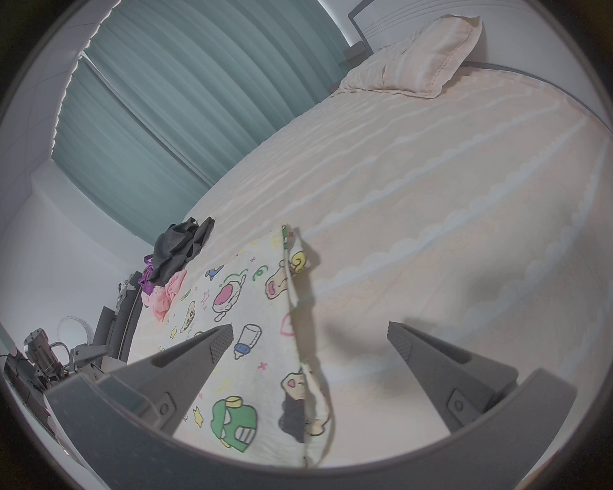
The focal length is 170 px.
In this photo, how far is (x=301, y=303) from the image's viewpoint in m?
0.16

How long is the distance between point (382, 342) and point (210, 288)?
0.21 metres

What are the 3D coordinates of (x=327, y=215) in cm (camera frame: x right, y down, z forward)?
(2.6, -3.8, 20.6)

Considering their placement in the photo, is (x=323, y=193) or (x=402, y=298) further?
(x=323, y=193)

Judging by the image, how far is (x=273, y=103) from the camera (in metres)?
1.07

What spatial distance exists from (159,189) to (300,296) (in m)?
2.17

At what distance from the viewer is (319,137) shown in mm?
395

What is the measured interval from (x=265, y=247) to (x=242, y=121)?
1.49 meters

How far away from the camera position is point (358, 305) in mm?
127

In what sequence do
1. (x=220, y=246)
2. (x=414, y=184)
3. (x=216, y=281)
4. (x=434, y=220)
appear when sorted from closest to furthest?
(x=434, y=220) < (x=414, y=184) < (x=216, y=281) < (x=220, y=246)

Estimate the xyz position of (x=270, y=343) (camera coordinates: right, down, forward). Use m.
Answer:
(-0.031, 0.085, 0.129)

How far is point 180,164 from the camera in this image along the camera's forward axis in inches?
50.92

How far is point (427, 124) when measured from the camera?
189 mm

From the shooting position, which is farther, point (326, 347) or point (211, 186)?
point (211, 186)

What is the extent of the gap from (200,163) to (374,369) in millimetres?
1859

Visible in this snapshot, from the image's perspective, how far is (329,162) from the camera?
28.2 centimetres

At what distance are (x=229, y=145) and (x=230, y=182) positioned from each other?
0.81 meters

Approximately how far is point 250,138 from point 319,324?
5.229 ft

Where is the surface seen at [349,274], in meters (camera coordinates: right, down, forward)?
(0.040, 0.027, 0.147)

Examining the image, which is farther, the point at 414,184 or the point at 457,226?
the point at 414,184

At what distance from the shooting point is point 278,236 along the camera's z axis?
19.7 centimetres

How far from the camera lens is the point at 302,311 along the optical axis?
0.502ft

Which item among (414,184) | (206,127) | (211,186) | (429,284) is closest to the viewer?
(429,284)
